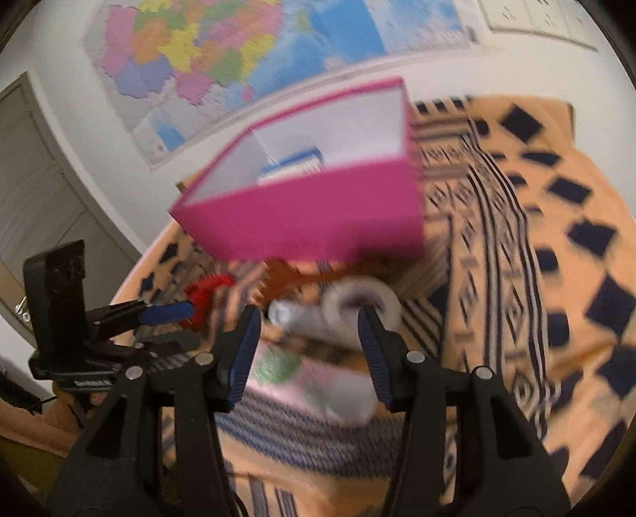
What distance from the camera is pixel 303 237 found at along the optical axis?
0.231 m

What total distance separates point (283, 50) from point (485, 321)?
1.521 feet

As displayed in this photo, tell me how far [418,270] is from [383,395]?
147 millimetres

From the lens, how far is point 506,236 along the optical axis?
0.546 feet

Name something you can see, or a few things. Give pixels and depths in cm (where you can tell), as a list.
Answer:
- brown comb (290,278): 24.3 cm
- silver tube (306,318): 19.2 cm
- wall map (239,52): 33.3 cm
- tape roll (358,302)
- red comb (207,294): 28.7 cm
- pink box (314,211): 19.7 cm

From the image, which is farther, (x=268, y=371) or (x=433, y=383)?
(x=268, y=371)

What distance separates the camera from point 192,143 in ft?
1.809

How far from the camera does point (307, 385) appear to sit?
0.452 ft

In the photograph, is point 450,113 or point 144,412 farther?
point 450,113

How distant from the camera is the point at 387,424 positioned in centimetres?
12.2

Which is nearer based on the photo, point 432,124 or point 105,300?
point 432,124

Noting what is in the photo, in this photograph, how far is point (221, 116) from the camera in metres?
0.463

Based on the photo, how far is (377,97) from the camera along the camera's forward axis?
0.300 meters

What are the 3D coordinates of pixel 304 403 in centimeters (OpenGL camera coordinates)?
(-0.3, -9.7, -13.4)

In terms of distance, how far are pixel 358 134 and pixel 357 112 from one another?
0.039 metres

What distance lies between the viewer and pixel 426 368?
6.8 centimetres

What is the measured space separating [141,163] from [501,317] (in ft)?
3.264

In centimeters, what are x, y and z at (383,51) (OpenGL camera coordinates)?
(11.5, 30.4, -26.9)
